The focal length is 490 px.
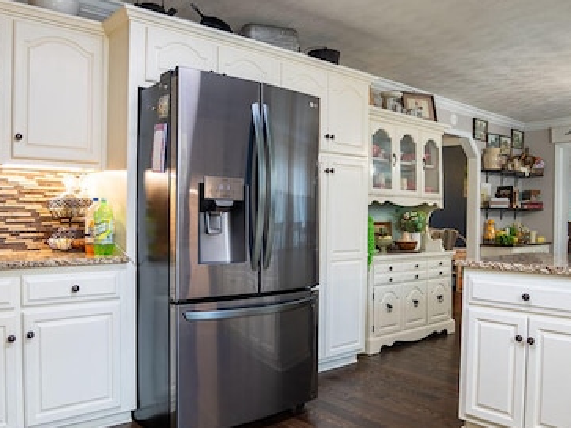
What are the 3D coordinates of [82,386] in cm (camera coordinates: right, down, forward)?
(-102, 87, 242)

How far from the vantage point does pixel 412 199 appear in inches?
183

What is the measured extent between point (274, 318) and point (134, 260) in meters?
0.81

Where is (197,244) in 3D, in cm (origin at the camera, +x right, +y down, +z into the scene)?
(-43, 15, 240)

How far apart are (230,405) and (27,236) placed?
151cm

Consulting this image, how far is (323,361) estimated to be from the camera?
353cm

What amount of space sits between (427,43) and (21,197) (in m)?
3.11

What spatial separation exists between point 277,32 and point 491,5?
1382 mm

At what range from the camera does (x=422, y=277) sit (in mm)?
4461

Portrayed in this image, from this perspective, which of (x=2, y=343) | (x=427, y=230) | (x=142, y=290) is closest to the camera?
(x=2, y=343)

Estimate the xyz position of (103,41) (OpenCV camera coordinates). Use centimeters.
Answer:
(-102, -95, 275)

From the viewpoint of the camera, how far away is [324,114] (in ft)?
11.6

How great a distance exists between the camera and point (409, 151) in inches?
184

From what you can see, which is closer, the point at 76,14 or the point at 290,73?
the point at 76,14

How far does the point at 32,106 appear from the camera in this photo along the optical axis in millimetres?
2504

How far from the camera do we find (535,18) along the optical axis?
348cm

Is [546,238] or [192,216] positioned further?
[546,238]

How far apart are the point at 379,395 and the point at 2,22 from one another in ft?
9.74

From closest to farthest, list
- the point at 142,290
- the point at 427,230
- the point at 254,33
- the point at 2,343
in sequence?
the point at 2,343, the point at 142,290, the point at 254,33, the point at 427,230

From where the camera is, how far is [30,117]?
8.20ft

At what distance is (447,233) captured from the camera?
5.22 meters

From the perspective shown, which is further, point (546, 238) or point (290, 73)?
point (546, 238)

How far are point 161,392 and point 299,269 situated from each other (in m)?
0.98
